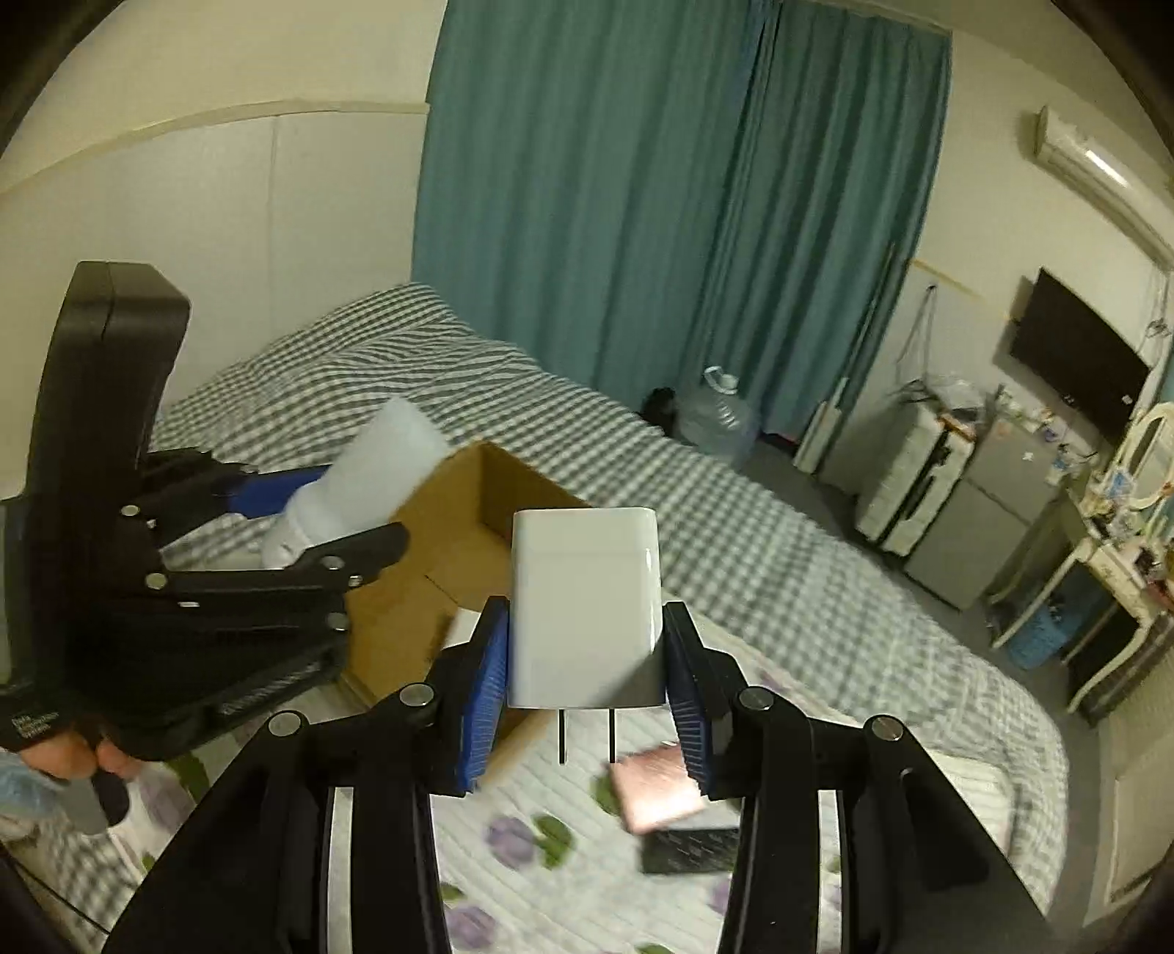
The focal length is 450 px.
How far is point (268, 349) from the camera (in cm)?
65.0
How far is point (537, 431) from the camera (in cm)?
55.6
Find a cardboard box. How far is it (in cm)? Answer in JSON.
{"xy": [458, 518], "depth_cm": 40.4}
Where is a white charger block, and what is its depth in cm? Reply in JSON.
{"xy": [585, 604], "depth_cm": 10.9}
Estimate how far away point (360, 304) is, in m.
0.773
